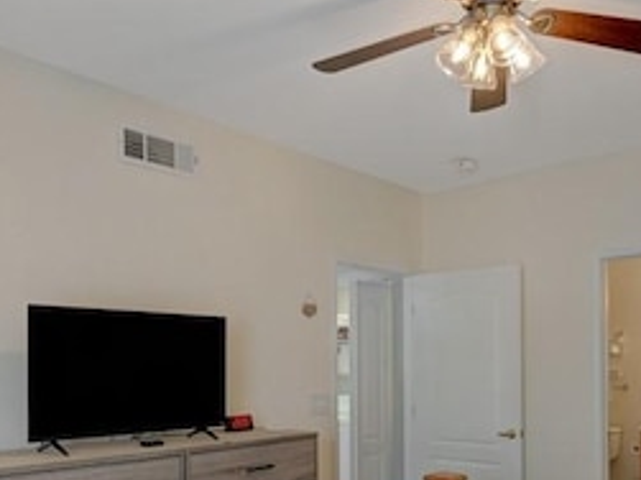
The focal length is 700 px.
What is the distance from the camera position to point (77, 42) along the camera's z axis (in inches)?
118

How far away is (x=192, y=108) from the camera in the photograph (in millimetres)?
3661

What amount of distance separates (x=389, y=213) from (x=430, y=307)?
71 centimetres

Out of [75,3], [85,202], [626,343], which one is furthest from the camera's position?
[626,343]

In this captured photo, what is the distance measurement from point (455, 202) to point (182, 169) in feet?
6.83

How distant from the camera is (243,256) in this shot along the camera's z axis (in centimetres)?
389

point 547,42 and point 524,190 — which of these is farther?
point 524,190

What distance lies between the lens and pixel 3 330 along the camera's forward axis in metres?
2.93

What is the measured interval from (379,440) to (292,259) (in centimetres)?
174

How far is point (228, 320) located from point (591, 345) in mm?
2162

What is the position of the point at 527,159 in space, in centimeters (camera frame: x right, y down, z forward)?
(128, -47, 432)

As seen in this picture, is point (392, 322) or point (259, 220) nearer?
point (259, 220)

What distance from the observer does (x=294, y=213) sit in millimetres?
4206

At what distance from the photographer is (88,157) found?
10.9 ft

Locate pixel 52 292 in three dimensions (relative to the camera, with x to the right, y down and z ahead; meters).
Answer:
(-1.13, 0.25, 3.08)

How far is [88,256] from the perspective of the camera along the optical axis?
3.23 m

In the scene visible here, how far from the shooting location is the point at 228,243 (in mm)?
3829

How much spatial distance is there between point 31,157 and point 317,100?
1.28m

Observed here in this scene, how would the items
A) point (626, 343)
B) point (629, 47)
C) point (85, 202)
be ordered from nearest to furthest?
point (629, 47) < point (85, 202) < point (626, 343)

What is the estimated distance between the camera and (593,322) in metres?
4.09

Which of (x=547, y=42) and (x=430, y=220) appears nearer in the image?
(x=547, y=42)

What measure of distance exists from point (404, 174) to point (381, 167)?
24cm

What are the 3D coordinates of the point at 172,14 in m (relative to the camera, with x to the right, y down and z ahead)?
(-0.51, -0.78, 2.73)
